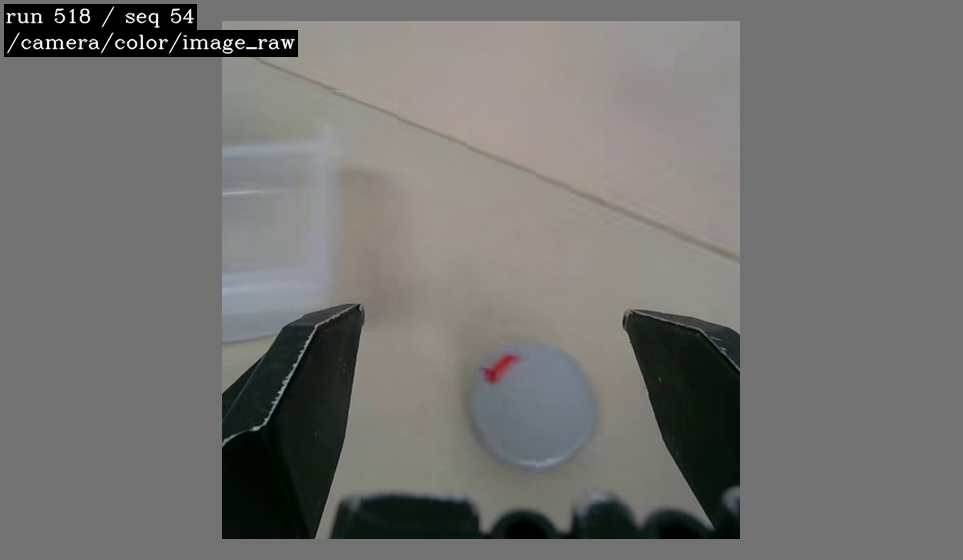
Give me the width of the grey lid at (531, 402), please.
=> ~4.8 cm
